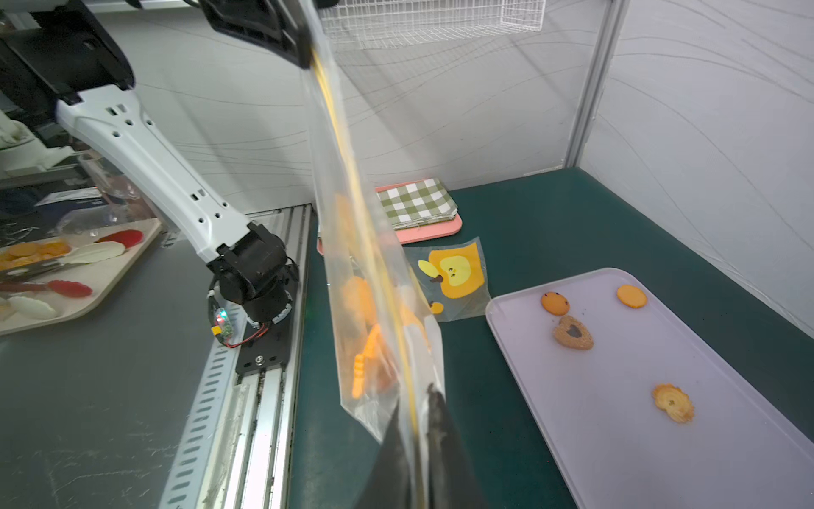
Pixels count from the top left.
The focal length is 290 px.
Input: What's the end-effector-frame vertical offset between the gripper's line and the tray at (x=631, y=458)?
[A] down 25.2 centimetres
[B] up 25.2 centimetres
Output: A
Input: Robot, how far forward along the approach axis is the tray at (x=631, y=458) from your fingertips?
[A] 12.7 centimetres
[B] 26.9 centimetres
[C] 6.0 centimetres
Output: A
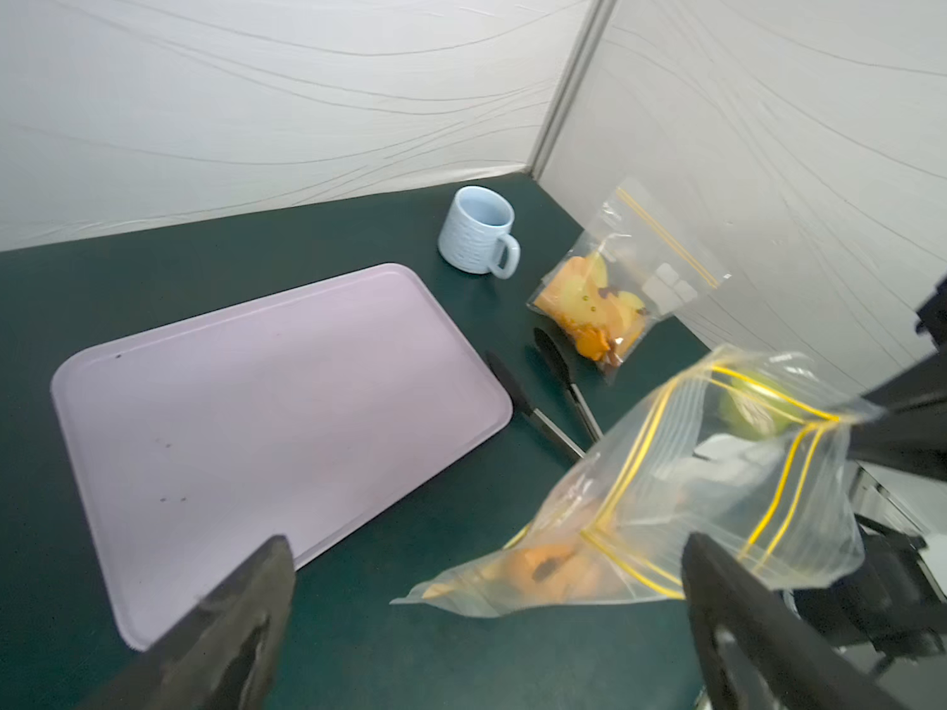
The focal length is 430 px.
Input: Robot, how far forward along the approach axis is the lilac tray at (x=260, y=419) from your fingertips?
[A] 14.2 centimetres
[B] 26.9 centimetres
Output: B
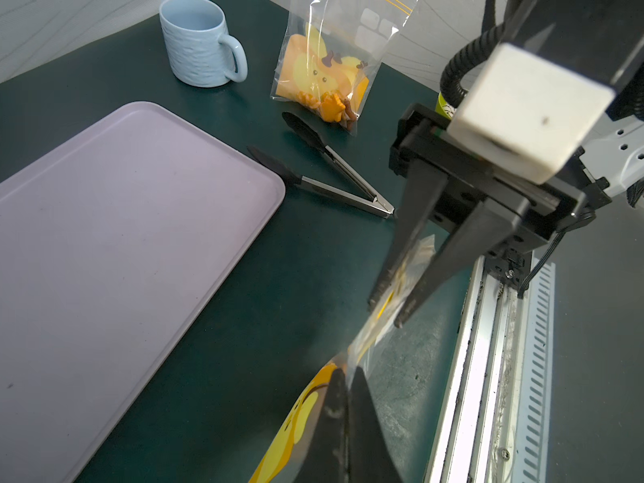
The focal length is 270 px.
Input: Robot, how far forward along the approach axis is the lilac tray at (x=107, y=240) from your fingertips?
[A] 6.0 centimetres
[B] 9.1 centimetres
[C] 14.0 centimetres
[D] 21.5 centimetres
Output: D
